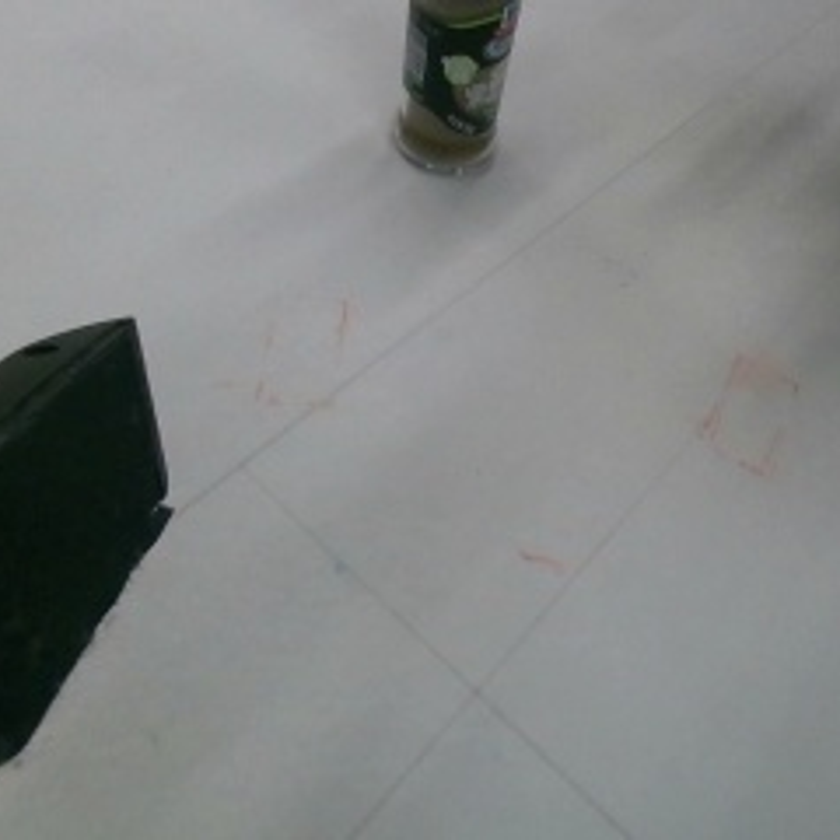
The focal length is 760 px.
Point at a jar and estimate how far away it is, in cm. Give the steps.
Position in the image: (453, 85)
Opposite edges: (405, 74), (502, 88)
Size in pixels = √((502 - 405)² + (88 - 74)²) = 98 px
Actual size ≈ 3.5 cm
Distance = focal length · actual size / size in pixels = 760 · 3.5 / 98 = 27.1 cm
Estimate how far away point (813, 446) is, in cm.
25.9
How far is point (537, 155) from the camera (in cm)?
31.2
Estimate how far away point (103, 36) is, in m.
0.304
